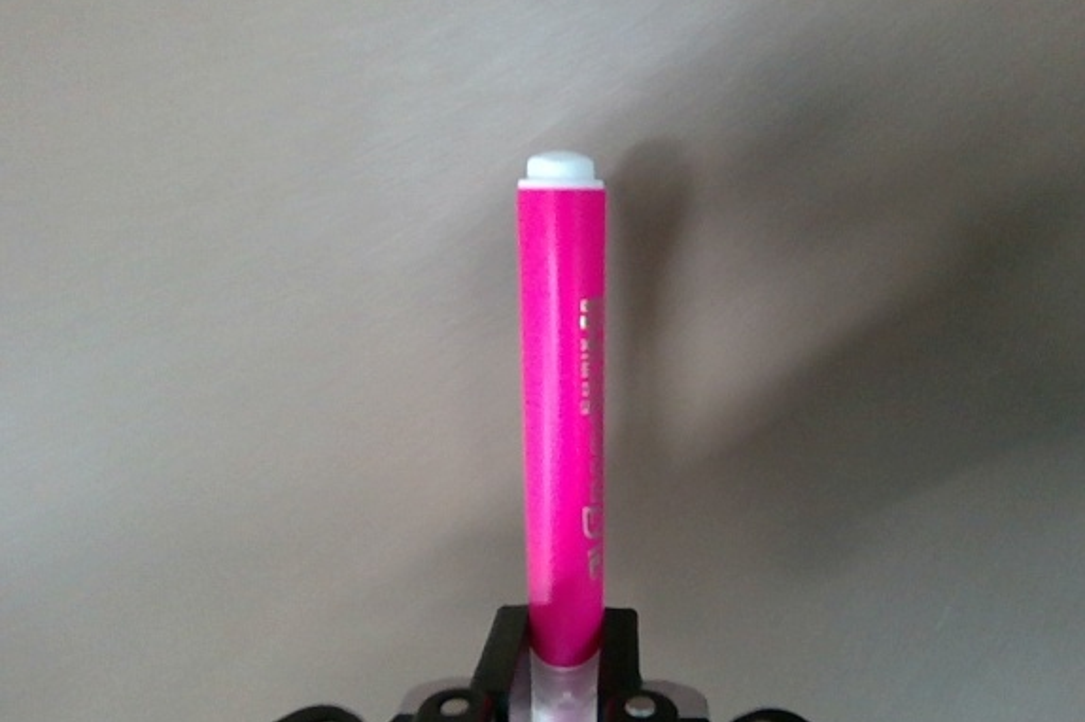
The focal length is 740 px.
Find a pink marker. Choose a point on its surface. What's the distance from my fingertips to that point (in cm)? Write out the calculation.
Where the fingertips would meet: pixel (564, 651), depth: about 16.4 cm
Pink marker: pixel (560, 195), depth: about 12.2 cm
Ahead = object depth - fingertip depth = 12.2 - 16.4 = -4.2 cm
Right of the fingertips: about 0.2 cm
Down from the fingertips: about -9.2 cm
Total distance = sqrt(ahead^2 + right^2 + down^2) = sqrt((-4.2)^2 + 0.2^2 + (-9.2)^2) = 10.1 cm
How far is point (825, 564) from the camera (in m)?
0.180
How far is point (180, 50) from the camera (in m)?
0.154
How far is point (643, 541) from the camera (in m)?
0.184
